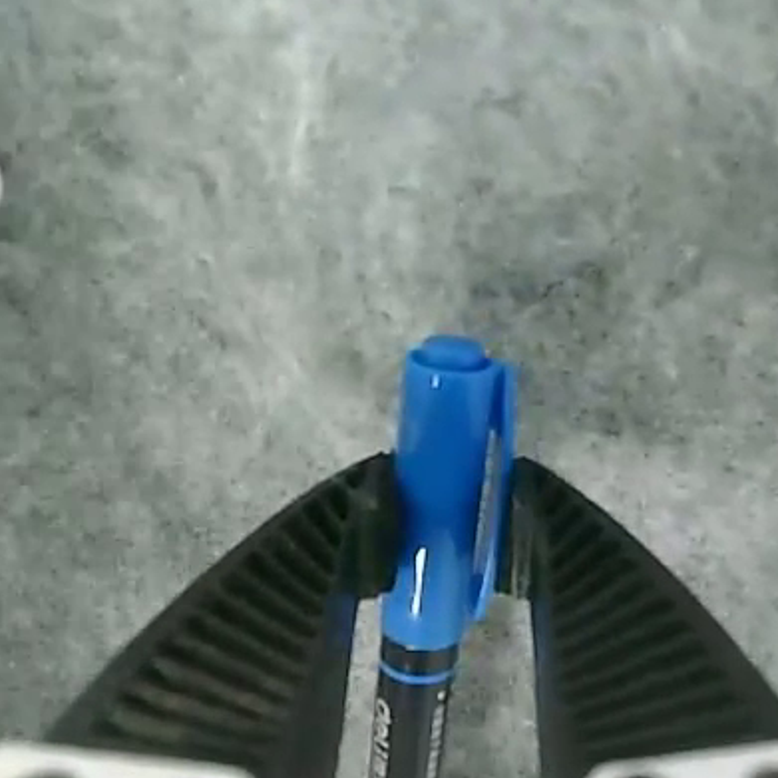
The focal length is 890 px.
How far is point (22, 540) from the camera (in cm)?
14.3
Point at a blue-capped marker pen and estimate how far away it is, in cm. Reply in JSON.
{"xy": [456, 392], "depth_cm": 11.4}
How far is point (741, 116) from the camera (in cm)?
12.2
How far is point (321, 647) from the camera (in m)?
0.10
